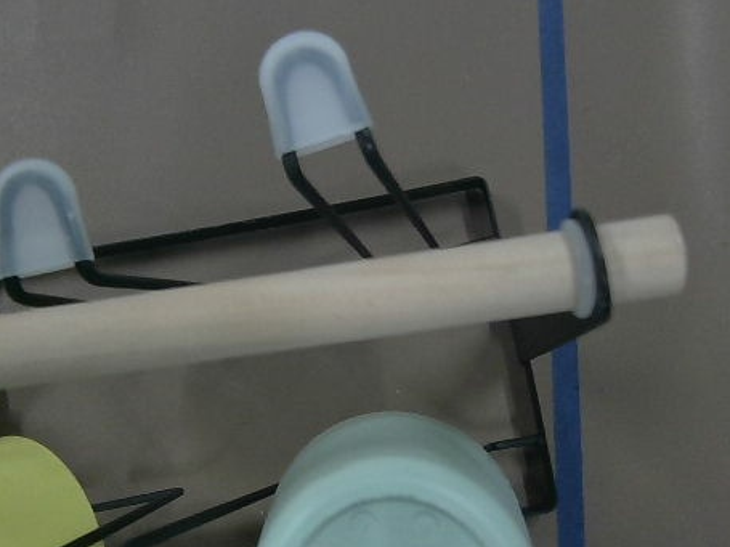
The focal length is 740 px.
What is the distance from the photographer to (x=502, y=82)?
0.317 m

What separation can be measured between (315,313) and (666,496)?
21.5cm

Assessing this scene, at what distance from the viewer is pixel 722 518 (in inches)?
11.01

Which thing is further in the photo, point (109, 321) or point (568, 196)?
point (568, 196)

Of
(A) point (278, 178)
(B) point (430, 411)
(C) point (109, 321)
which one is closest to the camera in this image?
(C) point (109, 321)

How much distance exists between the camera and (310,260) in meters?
0.314

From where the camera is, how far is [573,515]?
28.6cm

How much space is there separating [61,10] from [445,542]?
312 millimetres

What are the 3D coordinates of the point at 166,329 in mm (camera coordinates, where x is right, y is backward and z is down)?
(-34, -128, 10)

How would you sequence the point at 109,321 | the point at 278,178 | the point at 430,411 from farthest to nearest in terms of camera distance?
the point at 278,178
the point at 430,411
the point at 109,321

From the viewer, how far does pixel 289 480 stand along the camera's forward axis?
16.5cm

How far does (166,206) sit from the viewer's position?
32.7cm

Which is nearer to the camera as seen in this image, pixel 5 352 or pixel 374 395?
pixel 5 352

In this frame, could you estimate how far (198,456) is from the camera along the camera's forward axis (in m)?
0.303

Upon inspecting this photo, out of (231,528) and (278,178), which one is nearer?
(231,528)

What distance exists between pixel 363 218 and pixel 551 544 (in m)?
0.150

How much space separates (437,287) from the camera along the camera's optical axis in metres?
0.124

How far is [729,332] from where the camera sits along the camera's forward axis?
0.290 m

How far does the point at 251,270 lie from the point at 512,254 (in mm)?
205

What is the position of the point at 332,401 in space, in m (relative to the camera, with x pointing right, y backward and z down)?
(-0.013, -0.300, 0.052)

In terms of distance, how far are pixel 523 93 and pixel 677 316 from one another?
0.361 feet

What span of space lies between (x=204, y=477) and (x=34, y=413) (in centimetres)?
8.0

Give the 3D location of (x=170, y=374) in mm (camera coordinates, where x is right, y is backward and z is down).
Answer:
(-81, -310, 42)
